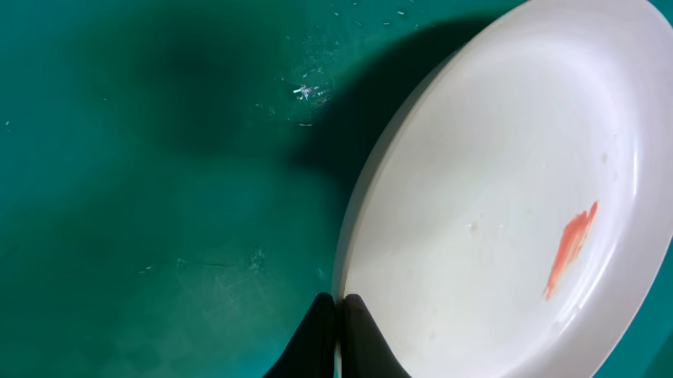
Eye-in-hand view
Where along the depth axis is the white plate at pixel <494, 210>, counting from the camera?
Answer: Approx. 5.6 inches
Please tell me the depth of the spot at pixel <450, 155> as seen from the camera.
Answer: Approx. 5.1 inches
Can you tell how far the spot at pixel <516, 355> is from the camera?
Answer: Approx. 6.7 inches
Estimate the extra distance from the camera to the spot at pixel <382, 89> compared with the spot at pixel <126, 62>.
Answer: Approx. 1.0 inches
Is the spot at pixel <5, 207> or is the spot at pixel <557, 240> the farther one from the camera?
Answer: The spot at pixel <557, 240>
What's the distance to the tray floor at pixel <158, 189> from the camera position?
Answer: Approx. 4.8 inches
Give the 3D distance separating the white plate at pixel <494, 210> and the tray floor at pixel <158, 189>.
Answer: Approx. 5.2 inches
